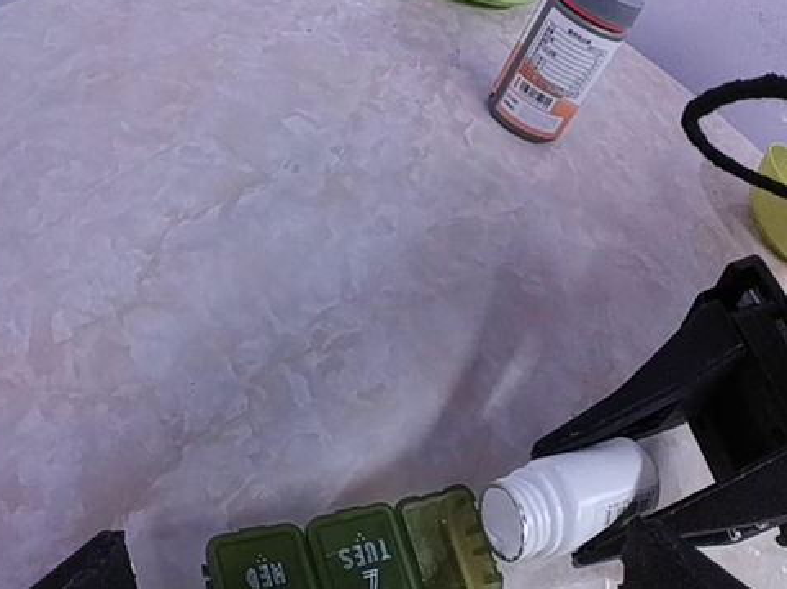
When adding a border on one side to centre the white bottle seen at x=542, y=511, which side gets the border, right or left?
right

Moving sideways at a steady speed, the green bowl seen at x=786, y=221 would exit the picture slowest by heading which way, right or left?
left

